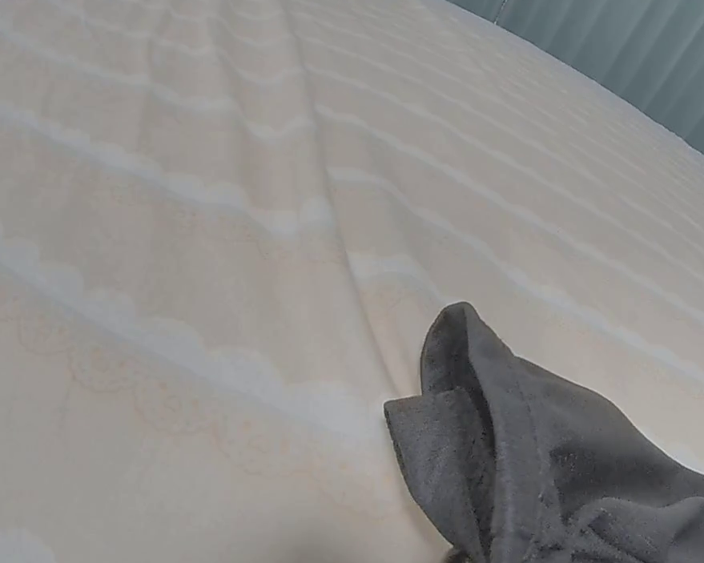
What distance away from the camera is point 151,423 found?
0.12 meters

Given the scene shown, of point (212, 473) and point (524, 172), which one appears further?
point (524, 172)

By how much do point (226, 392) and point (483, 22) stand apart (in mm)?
1104

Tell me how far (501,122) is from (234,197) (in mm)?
308

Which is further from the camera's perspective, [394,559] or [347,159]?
[347,159]

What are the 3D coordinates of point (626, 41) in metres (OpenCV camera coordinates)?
(0.799, -0.810, 1.040)

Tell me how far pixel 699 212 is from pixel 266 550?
0.64 m

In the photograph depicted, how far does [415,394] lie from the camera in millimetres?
150

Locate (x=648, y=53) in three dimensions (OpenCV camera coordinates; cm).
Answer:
(87.3, -78.0, 102.3)

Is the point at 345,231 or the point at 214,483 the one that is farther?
the point at 345,231

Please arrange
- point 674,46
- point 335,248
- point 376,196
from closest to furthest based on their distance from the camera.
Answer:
point 335,248 → point 376,196 → point 674,46

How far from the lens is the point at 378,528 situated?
113 millimetres

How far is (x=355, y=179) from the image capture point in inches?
9.61

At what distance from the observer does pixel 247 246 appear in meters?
0.18

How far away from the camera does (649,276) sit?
268 mm

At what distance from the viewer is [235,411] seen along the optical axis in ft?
0.43

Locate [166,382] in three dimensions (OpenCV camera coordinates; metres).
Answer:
(-0.061, 0.030, 0.134)

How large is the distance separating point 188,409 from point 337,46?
40.4 centimetres

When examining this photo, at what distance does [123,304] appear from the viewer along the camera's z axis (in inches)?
5.87

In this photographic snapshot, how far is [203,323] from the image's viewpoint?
0.500ft

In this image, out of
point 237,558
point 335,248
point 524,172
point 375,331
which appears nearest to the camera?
point 237,558

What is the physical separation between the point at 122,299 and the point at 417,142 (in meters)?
0.23

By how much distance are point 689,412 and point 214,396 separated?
0.792 ft
